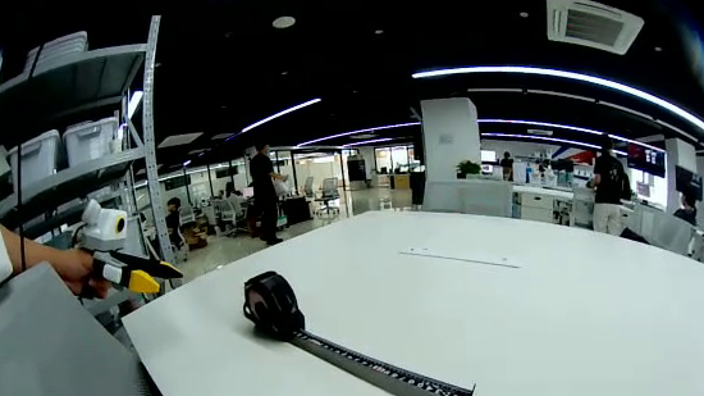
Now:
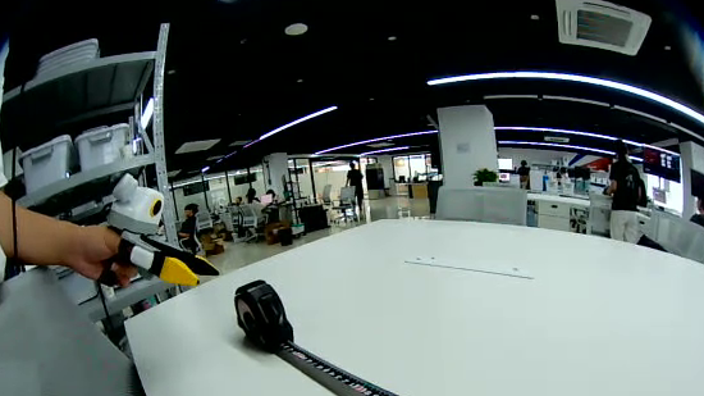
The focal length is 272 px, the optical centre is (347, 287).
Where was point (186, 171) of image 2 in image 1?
[167, 165]
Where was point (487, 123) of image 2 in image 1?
[470, 116]
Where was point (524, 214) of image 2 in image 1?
[508, 206]
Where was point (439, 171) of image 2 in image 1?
[422, 162]
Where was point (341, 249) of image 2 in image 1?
[334, 240]
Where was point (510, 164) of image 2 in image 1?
[493, 156]
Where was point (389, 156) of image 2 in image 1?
[371, 148]
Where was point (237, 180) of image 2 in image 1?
[219, 173]
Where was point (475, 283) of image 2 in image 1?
[468, 272]
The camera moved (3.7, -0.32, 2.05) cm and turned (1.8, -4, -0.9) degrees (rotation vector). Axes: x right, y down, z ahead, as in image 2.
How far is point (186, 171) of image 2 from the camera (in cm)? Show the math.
Same point in image 1: (167, 165)
Lens distortion: too large to triangulate
Depth: about 460.7 cm
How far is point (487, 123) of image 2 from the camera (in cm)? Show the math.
Same point in image 1: (470, 116)
Lens distortion: too large to triangulate
Depth: about 414.8 cm
